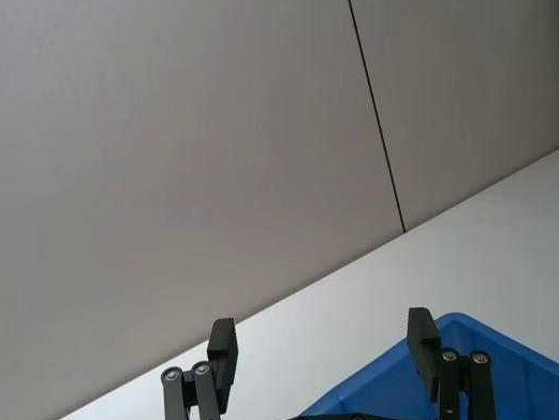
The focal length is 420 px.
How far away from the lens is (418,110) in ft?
2.00

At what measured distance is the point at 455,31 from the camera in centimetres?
59.8

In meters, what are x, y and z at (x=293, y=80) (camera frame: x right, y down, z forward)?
(0.018, -0.164, 0.524)

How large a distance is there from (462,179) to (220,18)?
45.5 cm

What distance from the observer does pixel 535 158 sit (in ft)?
2.39

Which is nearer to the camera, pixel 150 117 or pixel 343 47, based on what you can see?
pixel 150 117

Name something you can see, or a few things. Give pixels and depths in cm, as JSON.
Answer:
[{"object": "blue box", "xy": [512, 364], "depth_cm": 30.0}]

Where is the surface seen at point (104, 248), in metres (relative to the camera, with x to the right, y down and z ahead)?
(-0.188, 0.041, 0.466)

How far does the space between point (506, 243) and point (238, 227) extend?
13.69 inches

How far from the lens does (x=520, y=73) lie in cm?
66.2

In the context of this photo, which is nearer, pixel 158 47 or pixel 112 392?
pixel 158 47

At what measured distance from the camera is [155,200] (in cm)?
47.9

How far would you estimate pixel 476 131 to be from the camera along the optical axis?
663 millimetres

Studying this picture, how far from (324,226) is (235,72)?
235 millimetres

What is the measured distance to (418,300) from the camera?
0.49 metres

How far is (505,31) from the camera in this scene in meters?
0.63

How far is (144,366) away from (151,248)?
14.5cm
